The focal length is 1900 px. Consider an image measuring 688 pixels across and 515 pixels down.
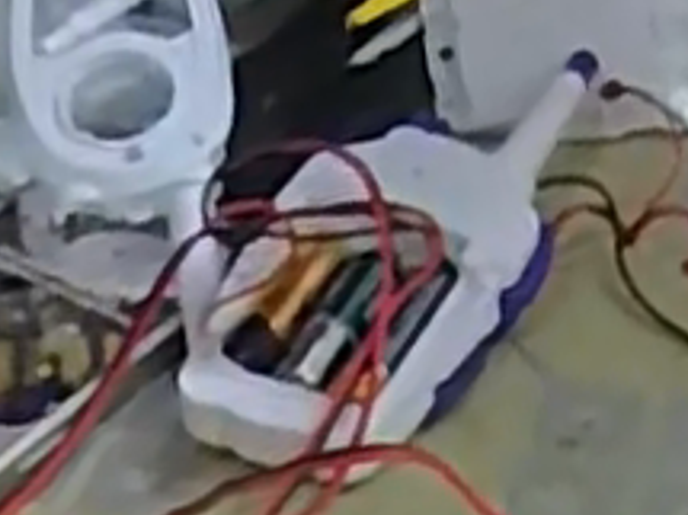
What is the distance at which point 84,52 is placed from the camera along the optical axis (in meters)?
0.54

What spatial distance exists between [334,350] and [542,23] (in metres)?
0.16

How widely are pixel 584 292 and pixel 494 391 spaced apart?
0.05m

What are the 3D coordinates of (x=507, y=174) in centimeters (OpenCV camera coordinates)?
(4.2, -2.1, 48.9)

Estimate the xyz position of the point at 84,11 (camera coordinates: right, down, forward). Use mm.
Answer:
(-73, -70, 549)

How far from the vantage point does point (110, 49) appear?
0.53 metres

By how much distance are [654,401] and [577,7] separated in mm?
155

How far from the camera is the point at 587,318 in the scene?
49.1 centimetres

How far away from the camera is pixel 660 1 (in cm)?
55.7

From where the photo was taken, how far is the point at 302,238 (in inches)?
18.21

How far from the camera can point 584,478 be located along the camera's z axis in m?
0.43

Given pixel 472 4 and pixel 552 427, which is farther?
pixel 472 4

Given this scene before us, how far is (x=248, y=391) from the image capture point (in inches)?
17.32

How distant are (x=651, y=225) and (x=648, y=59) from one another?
0.308 feet

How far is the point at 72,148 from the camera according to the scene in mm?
513

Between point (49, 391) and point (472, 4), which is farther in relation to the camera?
point (472, 4)

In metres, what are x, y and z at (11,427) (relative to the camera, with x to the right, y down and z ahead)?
(-0.077, 0.039, 0.457)

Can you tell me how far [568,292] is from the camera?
1.653 ft

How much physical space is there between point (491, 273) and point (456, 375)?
0.088ft

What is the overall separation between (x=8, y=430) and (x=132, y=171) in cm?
8.3
